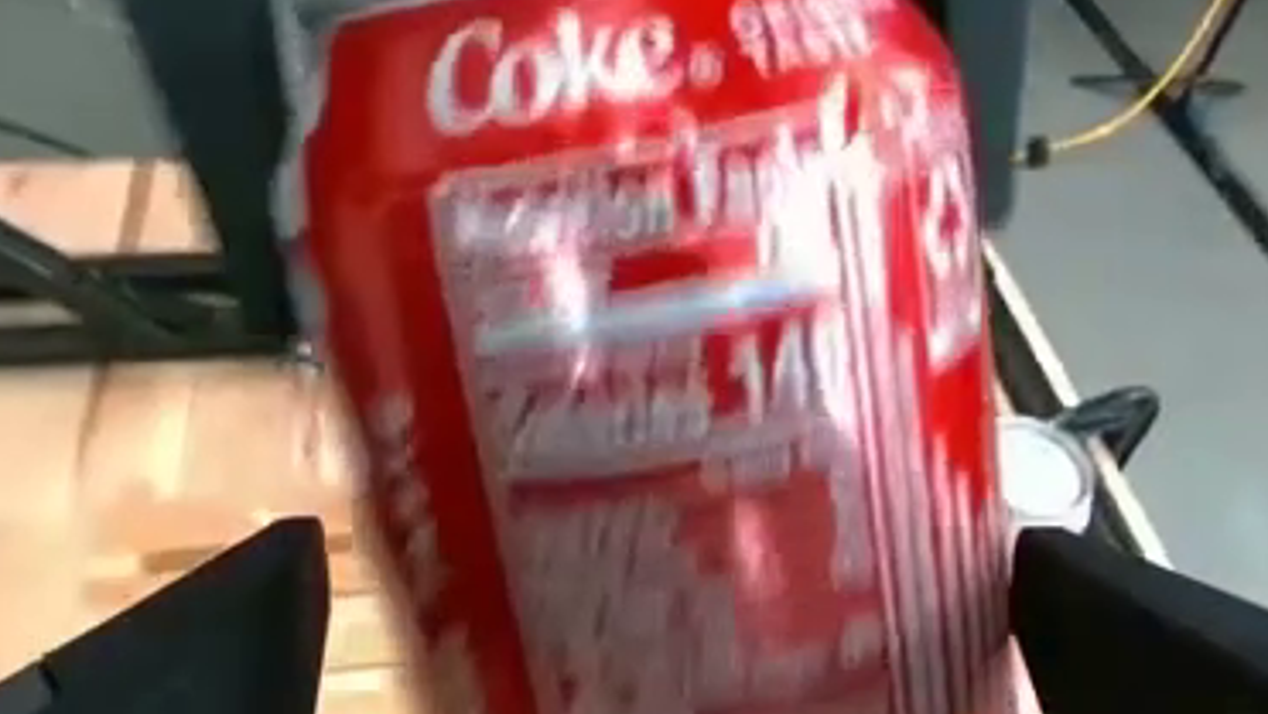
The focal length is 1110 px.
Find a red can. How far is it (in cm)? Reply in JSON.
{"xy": [627, 189], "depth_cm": 8.5}
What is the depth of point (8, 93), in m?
2.12
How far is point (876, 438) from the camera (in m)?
0.09
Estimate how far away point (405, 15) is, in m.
0.09
